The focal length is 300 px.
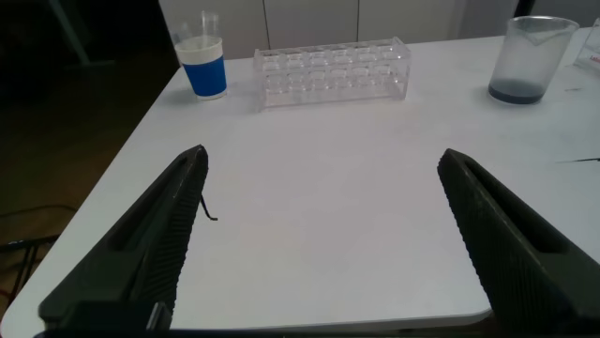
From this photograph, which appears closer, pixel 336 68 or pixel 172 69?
pixel 336 68

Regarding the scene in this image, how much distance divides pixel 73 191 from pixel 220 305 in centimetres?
167.5

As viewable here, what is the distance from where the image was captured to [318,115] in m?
0.46

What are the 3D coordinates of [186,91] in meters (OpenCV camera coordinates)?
(-0.205, -0.144, 0.573)

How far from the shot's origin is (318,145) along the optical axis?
40.9cm

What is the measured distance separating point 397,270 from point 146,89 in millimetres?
2537

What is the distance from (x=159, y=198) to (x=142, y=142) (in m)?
0.41

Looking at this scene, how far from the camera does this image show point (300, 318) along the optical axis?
9.46 inches

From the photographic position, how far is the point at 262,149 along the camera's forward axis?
412mm

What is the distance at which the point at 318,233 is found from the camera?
0.986 ft

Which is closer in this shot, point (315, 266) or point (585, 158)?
point (315, 266)

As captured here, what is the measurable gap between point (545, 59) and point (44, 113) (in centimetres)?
286.5

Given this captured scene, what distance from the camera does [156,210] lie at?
0.284ft

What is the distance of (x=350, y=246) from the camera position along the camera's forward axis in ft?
0.94

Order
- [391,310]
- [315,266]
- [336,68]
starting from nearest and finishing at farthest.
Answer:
[391,310], [315,266], [336,68]

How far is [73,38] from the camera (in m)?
2.80

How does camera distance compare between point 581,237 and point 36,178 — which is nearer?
point 581,237

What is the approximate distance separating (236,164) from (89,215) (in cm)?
17.8

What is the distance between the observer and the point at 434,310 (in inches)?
9.28

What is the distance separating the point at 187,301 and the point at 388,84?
0.41 meters

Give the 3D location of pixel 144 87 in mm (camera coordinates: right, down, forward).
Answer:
(-1187, -635, 2392)

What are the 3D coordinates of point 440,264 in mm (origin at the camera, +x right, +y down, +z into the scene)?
(128, 85, 265)

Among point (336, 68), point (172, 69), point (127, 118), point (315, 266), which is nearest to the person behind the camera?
point (315, 266)
